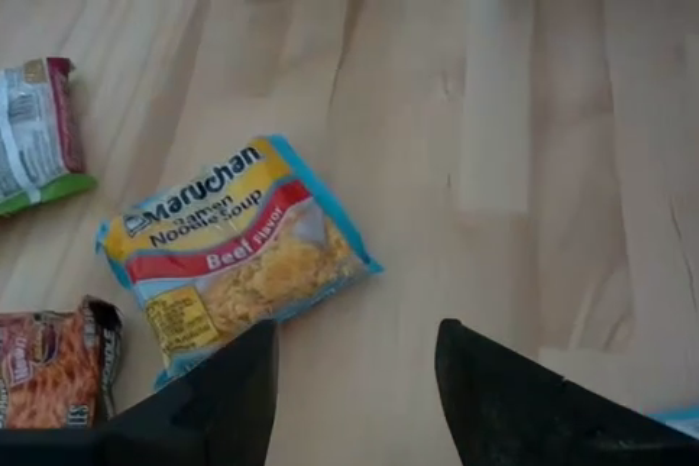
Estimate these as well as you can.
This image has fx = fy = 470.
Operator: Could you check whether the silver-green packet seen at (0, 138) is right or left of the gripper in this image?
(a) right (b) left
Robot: b
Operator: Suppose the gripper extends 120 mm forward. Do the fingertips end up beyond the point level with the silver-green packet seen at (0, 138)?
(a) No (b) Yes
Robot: a
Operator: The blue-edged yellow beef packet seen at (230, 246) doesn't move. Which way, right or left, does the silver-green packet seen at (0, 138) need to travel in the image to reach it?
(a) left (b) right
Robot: b
